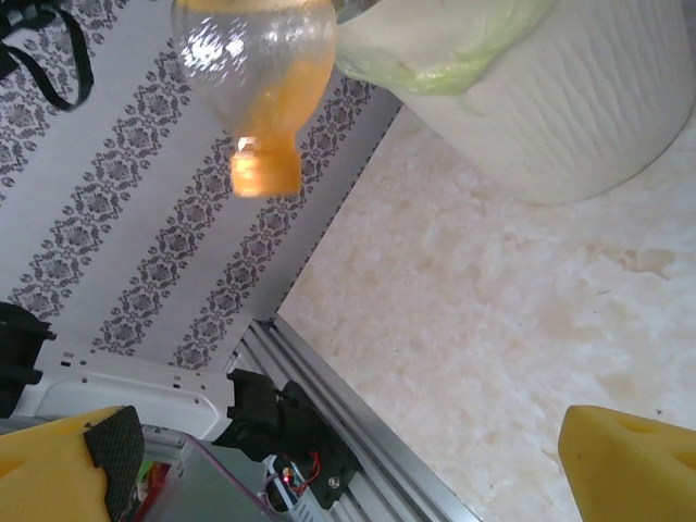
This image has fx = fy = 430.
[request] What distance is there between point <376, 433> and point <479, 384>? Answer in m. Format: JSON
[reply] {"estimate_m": 0.146}
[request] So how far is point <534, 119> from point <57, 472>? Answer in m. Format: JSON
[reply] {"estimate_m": 0.381}
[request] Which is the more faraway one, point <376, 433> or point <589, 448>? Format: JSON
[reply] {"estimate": "point <376, 433>"}
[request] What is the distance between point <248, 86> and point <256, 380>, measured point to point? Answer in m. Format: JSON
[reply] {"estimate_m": 0.427}
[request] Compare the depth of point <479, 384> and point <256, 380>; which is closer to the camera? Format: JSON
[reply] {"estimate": "point <479, 384>"}
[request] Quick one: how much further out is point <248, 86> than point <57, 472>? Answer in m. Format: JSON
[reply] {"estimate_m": 0.102}
